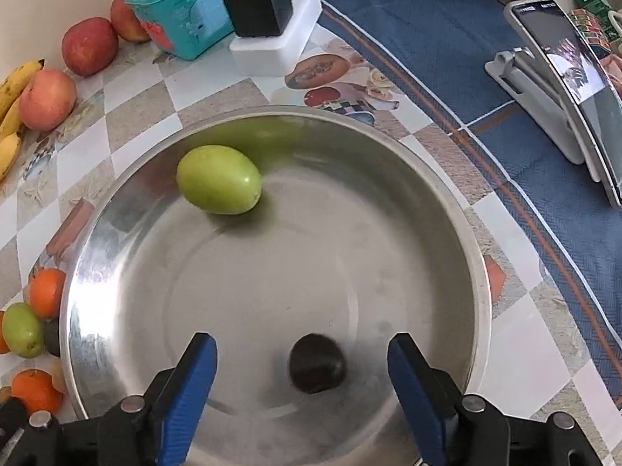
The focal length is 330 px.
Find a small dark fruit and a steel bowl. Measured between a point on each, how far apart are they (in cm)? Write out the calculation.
Small dark fruit: at (317, 363), depth ≈ 14.2 cm
Steel bowl: at (473, 261), depth ≈ 13.4 cm
Offset across the image ≈ 8.4 cm
Depth offset = 14.2 - 13.4 = 0.8 cm
Straight-line distance = √(offset across the image² + depth offset²) = √(8.4² + 0.8²) = 8.4 cm
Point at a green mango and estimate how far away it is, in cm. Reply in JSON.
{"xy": [219, 179], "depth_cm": 17.0}
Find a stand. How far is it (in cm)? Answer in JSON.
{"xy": [546, 112], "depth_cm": 18.1}
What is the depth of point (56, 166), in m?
0.25
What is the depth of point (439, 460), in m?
0.06
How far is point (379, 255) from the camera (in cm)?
17.4
